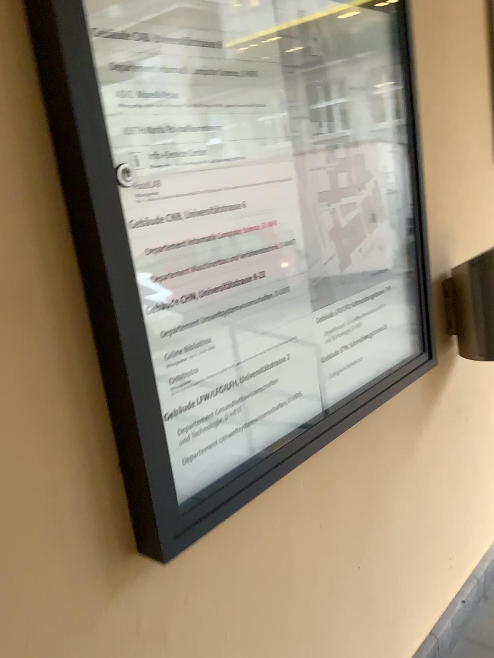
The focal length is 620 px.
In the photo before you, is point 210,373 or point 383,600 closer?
point 210,373

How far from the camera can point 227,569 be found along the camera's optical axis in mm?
1112

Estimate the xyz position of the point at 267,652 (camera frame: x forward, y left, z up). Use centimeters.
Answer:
(121, -4, -63)

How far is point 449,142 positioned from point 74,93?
1.39m

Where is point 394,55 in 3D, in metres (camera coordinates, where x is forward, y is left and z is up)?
(1.42, -0.34, 0.63)

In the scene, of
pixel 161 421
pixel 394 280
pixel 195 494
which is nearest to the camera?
pixel 161 421

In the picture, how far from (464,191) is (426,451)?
2.68 ft

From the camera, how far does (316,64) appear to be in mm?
1201

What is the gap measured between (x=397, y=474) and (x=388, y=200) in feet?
2.30

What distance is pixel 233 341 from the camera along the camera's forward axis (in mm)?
1049

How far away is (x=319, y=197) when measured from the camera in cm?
123

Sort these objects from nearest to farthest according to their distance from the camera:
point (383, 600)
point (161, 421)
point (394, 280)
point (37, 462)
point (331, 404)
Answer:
point (37, 462) → point (161, 421) → point (331, 404) → point (394, 280) → point (383, 600)

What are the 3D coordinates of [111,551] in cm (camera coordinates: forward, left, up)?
(92, 20, -33)

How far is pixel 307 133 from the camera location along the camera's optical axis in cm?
119

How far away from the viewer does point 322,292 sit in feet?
4.12

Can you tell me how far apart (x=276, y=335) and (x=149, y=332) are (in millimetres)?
302

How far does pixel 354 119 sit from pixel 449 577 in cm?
139

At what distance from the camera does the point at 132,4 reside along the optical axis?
2.83ft

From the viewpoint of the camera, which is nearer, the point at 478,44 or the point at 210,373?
the point at 210,373

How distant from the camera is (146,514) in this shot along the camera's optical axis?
91 cm

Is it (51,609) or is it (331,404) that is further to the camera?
(331,404)

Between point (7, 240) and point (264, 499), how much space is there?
699 mm

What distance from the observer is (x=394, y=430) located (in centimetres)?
159
